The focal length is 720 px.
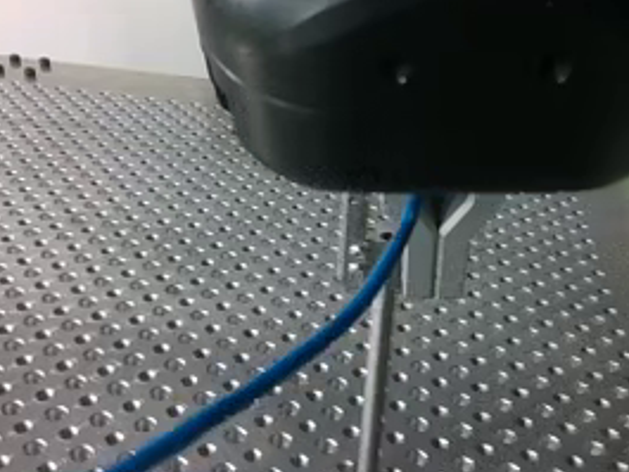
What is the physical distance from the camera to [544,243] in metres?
0.474

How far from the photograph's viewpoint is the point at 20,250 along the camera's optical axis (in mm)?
446

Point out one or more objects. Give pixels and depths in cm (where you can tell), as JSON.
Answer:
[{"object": "thin post", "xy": [373, 394], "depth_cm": 26.7}, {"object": "cable", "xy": [274, 371]}]

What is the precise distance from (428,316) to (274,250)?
110 mm

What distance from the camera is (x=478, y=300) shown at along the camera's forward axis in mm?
413

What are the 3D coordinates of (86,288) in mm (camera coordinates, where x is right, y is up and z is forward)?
(-125, -29, 412)

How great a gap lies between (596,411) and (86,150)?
16.02 inches

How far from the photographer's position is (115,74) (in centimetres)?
70.5

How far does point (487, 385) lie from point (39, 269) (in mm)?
259

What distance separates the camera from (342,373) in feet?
1.172

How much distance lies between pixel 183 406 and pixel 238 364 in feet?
0.119

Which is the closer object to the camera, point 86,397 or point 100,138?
point 86,397

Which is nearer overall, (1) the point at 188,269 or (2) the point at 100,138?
(1) the point at 188,269

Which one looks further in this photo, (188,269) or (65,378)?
(188,269)

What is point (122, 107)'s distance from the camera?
63.7 cm

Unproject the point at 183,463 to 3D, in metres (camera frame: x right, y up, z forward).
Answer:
(-0.055, -0.096, 0.311)

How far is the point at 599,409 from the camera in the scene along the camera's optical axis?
0.340 m

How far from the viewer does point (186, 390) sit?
34.5cm
